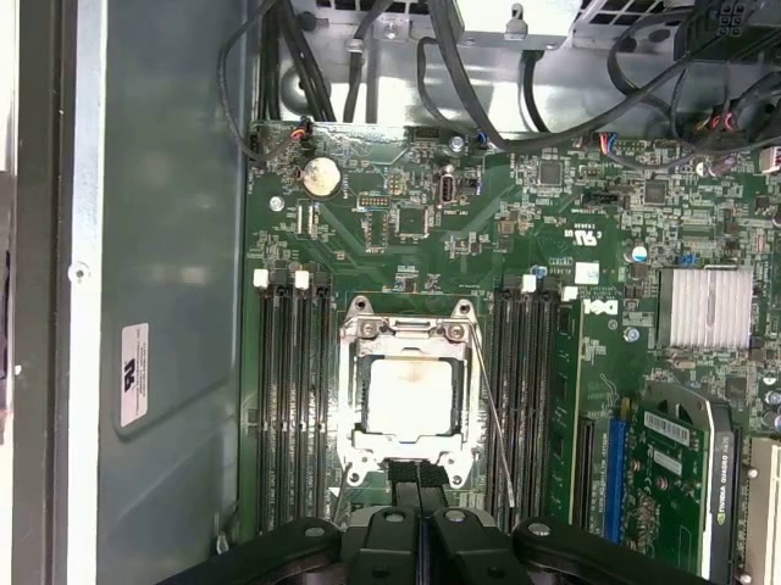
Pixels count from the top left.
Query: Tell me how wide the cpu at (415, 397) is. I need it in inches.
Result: 1.9
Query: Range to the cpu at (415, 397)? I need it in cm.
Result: 25.8
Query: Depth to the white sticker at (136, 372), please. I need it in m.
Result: 0.152
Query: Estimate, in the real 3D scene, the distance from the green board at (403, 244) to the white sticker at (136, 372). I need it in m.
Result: 0.152
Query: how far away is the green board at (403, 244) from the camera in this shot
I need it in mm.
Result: 264
